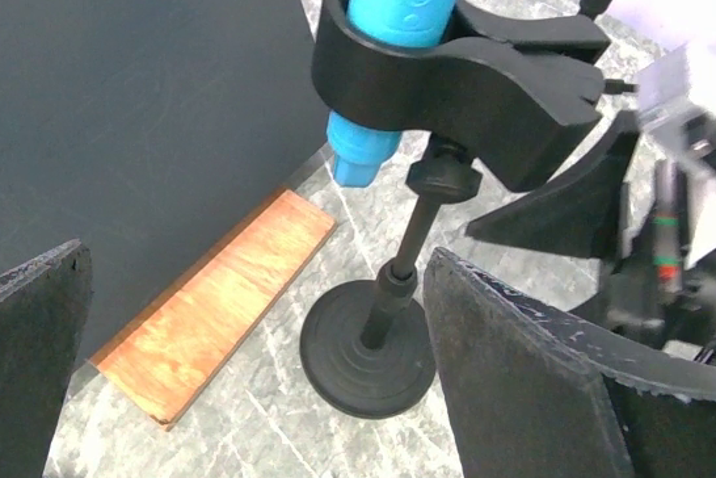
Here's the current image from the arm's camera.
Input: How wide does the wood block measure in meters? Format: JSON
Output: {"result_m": 0.072}
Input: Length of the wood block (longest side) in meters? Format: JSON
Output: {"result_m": 0.217}
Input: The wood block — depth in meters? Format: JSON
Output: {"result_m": 0.443}
